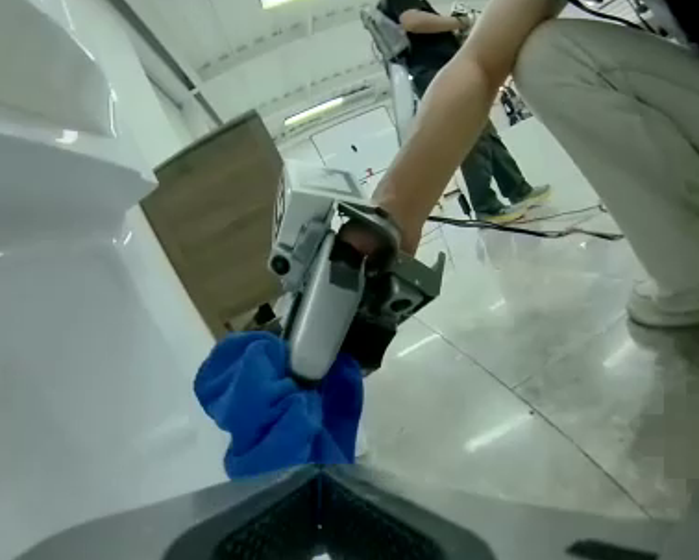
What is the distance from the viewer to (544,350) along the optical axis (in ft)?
1.36

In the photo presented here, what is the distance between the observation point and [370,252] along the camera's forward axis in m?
0.21

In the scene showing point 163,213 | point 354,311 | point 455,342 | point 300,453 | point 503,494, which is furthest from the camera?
point 163,213

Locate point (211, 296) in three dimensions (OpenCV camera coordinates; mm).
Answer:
(-451, 45, 849)

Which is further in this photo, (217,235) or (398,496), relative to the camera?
(217,235)

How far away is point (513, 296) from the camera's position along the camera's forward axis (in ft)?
2.07

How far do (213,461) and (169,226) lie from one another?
84.8 centimetres

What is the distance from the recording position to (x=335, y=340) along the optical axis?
14.9 centimetres

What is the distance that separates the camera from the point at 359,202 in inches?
8.38

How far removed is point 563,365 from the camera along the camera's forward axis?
366 millimetres

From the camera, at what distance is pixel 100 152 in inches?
4.48

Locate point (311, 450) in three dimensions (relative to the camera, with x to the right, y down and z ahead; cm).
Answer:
(-1.6, 7.9, 11.4)

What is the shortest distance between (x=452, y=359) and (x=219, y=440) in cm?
44.1

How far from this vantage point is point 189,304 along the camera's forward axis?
0.80 meters

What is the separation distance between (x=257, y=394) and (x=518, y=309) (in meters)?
0.61

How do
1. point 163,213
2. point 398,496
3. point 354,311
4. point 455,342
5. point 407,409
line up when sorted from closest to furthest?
1. point 398,496
2. point 354,311
3. point 407,409
4. point 455,342
5. point 163,213

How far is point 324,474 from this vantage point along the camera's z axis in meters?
0.09

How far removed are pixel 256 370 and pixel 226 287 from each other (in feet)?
2.64

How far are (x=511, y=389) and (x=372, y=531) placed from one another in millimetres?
391

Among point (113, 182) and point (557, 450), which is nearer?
point (113, 182)

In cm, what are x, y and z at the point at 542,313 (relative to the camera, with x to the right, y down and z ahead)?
(39.0, 5.4, 51.6)

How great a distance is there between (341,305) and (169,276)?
81.5 centimetres

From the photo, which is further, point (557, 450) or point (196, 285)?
point (196, 285)
